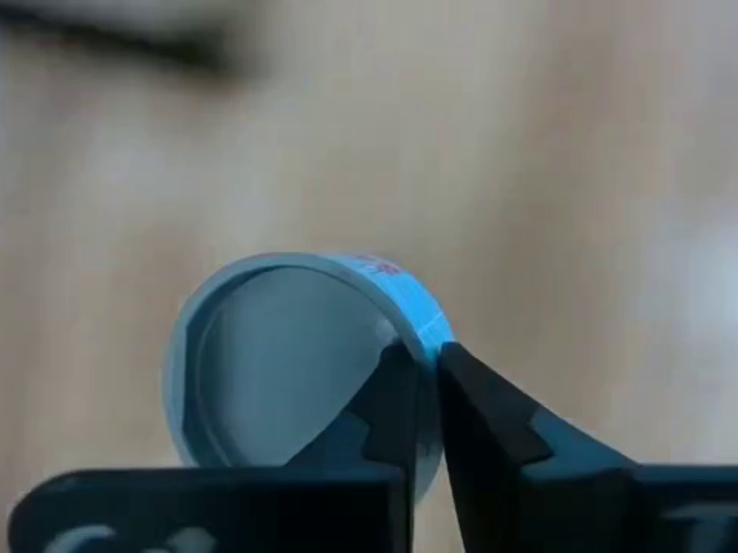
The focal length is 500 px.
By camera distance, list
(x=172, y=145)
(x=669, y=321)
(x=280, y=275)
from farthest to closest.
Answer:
(x=669, y=321) > (x=172, y=145) > (x=280, y=275)

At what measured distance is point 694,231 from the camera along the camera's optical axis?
0.189 metres

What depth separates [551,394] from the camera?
0.630 ft

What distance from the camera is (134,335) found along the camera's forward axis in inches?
6.77

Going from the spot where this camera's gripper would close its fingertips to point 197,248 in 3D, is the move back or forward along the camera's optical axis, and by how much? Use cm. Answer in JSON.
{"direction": "forward", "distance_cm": 6.1}

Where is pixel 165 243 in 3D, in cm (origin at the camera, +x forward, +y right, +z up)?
(16.9, -6.9, 1.1)

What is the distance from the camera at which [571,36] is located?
0.173 meters

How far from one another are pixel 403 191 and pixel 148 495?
0.490 ft

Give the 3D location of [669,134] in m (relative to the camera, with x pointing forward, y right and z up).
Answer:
(0.182, 0.112, 0.053)

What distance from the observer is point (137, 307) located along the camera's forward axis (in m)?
0.171

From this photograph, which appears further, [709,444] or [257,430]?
[709,444]

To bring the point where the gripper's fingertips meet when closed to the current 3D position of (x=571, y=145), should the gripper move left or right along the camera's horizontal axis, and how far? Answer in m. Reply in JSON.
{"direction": "right", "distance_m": 0.061}

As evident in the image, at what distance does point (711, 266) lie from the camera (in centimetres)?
19.1

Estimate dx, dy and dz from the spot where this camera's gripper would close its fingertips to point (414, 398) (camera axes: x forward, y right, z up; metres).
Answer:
(-0.029, -0.005, 0.000)

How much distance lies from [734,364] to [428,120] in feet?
0.525

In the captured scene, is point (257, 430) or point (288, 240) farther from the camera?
point (288, 240)

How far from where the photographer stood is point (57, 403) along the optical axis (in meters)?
0.173

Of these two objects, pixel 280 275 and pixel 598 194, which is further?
pixel 598 194

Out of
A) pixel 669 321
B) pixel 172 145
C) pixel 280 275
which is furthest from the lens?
pixel 669 321

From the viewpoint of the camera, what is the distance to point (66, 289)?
16.8 centimetres

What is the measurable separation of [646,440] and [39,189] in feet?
0.798

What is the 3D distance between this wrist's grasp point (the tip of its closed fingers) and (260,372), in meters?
0.040

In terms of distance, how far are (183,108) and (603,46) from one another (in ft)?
0.483

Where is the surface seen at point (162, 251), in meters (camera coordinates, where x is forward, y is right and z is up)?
(0.169, -0.070, 0.009)

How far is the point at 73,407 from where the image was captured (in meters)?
0.174

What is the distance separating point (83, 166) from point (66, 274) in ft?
0.118

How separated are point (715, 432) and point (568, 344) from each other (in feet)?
0.261
